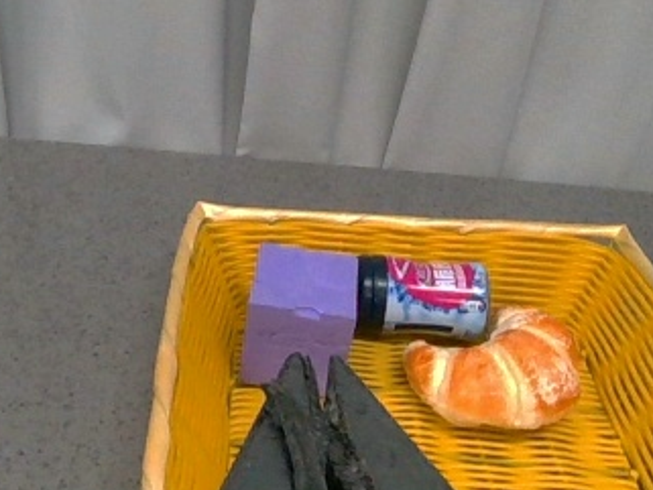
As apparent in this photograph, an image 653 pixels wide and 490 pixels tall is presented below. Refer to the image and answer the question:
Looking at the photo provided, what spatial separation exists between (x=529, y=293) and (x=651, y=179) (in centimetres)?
25.6

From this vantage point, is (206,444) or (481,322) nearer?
(206,444)

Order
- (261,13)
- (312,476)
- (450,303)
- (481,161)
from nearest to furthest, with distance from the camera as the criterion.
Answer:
1. (312,476)
2. (450,303)
3. (261,13)
4. (481,161)

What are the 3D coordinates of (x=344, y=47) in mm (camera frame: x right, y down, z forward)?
(13, -153, 636)

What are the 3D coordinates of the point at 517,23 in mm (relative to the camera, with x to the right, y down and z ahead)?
(143, -167, 630)

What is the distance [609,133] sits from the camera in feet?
2.308

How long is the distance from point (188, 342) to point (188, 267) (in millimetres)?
54

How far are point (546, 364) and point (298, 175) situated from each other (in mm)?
298

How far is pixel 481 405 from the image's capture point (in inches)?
17.29

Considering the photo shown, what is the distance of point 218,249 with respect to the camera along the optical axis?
513 mm

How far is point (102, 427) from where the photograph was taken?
43.2 cm

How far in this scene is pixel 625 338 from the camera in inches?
19.89

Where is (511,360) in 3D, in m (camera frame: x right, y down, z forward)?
(0.097, 0.061, 0.445)

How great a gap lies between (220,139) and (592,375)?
1.126 feet

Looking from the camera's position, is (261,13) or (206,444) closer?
(206,444)

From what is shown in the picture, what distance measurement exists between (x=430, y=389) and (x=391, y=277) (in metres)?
0.074

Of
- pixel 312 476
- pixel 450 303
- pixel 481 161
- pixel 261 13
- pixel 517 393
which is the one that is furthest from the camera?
pixel 481 161

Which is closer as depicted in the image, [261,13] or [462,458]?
[462,458]

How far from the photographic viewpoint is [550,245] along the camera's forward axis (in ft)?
1.783

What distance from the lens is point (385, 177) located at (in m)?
0.692

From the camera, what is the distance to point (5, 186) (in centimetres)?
60.9

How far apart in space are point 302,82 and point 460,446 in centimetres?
31.8

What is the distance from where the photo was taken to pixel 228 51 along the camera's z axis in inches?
25.36
